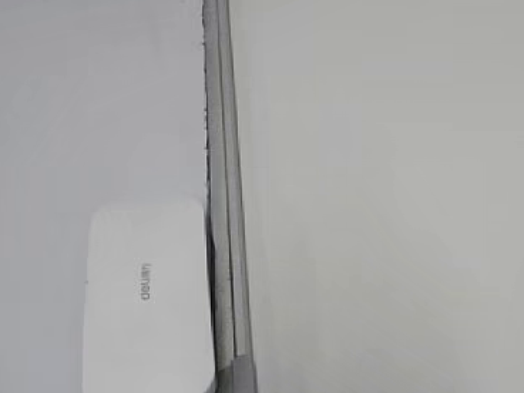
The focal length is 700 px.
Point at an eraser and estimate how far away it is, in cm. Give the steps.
Location: (145, 308)
Edge pixels: (84, 313), (209, 306)
Size in the image = √((209 - 84)² + (313 - 306)²) = 125 px
Real size ≈ 6.1 cm
Depth = focal length × real size / size in the image = 700 × 6.1 / 125 = 34.2 cm
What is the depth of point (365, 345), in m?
0.386
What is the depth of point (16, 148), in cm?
45.0
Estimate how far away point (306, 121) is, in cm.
48.7
